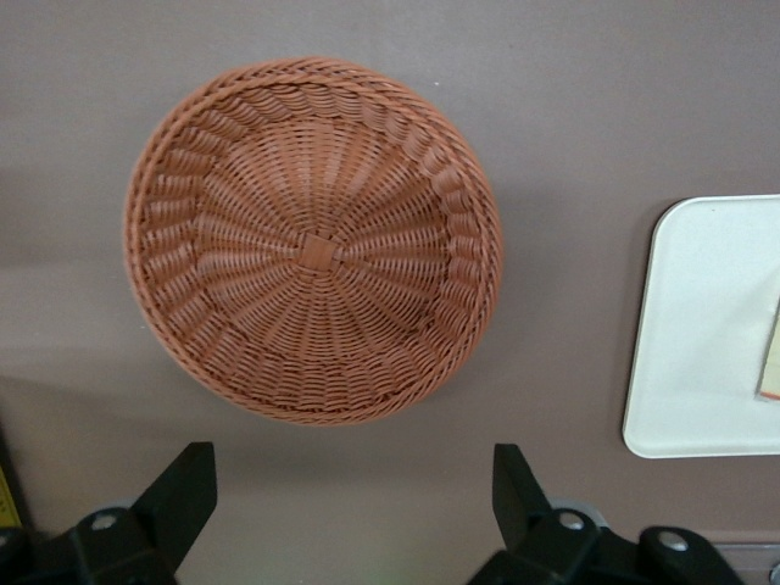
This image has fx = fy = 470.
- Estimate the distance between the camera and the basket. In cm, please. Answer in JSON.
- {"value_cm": 40.0}
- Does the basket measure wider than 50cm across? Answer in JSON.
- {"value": false}
